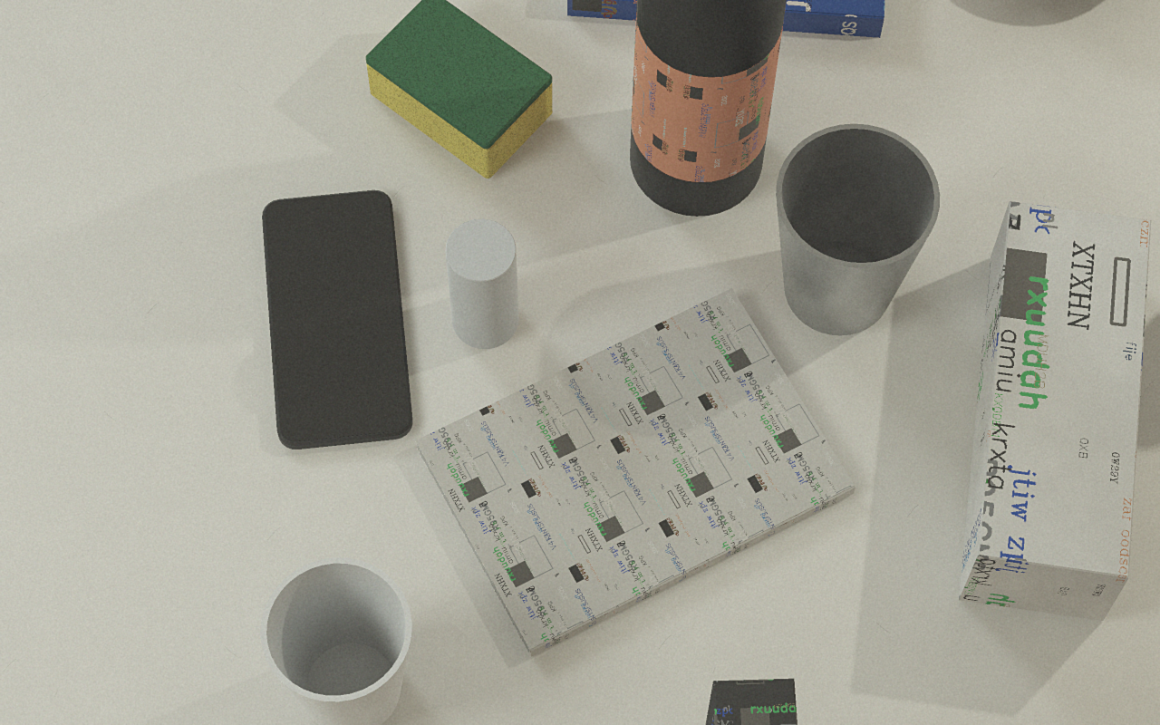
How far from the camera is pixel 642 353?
1.367m

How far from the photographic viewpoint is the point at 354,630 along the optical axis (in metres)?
1.290

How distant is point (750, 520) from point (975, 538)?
0.399 feet

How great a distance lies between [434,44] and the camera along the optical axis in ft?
4.636

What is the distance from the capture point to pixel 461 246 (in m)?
1.311

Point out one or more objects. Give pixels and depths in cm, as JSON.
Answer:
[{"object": "cylinder", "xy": [482, 283], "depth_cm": 130.5}, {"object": "sponge", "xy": [459, 84], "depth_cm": 140.2}]

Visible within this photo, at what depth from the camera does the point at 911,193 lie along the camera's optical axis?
1331mm

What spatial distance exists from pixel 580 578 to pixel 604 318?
15.7cm

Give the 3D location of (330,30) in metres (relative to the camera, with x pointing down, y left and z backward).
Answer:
(-0.194, 0.146, -1.464)

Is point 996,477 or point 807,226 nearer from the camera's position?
point 996,477

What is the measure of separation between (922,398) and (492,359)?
236mm

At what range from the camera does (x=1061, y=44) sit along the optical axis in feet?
4.798

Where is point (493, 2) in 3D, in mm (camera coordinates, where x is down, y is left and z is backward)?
(-212, 51, -1473)

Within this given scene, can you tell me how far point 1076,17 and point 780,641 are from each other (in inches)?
16.79

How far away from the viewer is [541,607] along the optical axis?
1306 mm

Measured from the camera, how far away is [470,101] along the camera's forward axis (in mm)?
1398

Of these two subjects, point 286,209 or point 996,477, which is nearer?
point 996,477
